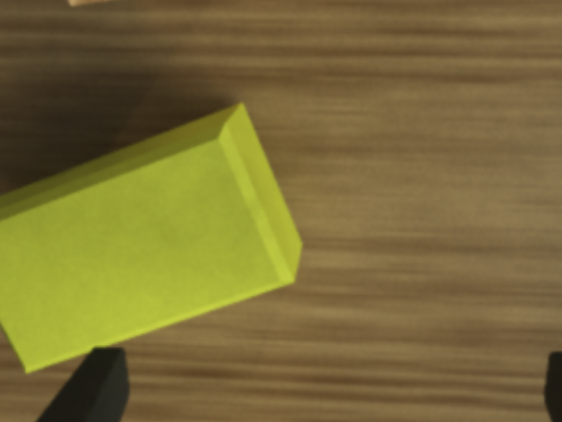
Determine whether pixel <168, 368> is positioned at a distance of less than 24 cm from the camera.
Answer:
Yes
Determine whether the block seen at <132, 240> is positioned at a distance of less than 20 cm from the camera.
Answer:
Yes
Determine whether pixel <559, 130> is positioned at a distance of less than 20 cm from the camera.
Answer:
Yes
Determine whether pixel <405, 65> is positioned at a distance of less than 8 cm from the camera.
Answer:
No
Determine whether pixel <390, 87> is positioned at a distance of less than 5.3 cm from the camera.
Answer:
No
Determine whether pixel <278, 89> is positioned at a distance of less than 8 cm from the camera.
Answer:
No
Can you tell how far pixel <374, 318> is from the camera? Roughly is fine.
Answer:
13 cm
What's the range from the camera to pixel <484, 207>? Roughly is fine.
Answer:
12 cm
